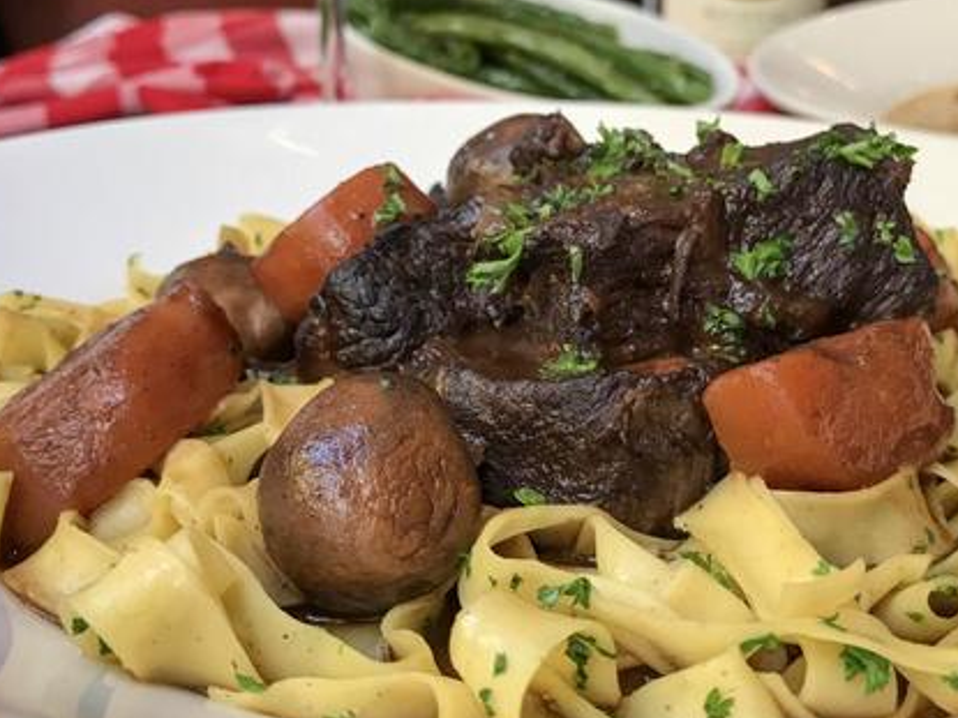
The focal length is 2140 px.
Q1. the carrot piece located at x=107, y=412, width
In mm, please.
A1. Maybe 22 millimeters.

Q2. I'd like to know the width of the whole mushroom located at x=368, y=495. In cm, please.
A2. Best guess: 3.3 centimeters.

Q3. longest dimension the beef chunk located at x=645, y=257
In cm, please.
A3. 10.2 centimeters, roughly.

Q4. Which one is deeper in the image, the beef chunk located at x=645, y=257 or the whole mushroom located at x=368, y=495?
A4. I think the beef chunk.

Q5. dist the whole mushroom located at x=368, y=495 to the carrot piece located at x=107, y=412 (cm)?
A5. Best guess: 5.9 centimeters.

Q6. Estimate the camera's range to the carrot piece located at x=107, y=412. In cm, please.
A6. It's roughly 35.0 centimeters from the lens.

